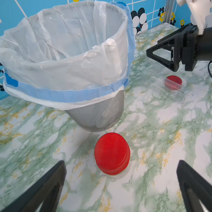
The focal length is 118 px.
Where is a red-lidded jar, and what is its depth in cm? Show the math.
Location: (112, 153)
Opposite edges: (96, 162), (128, 144)
Apparent span = sqrt((128 - 96)^2 + (162 - 144)^2) = 37 px
Actual span: about 6.8 cm
Depth = focal length * actual span / apparent span = 118 * 6.8 / 37 = 21.7 cm
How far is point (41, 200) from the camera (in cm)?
7.0
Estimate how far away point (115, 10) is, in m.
0.269
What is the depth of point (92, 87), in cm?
22.1
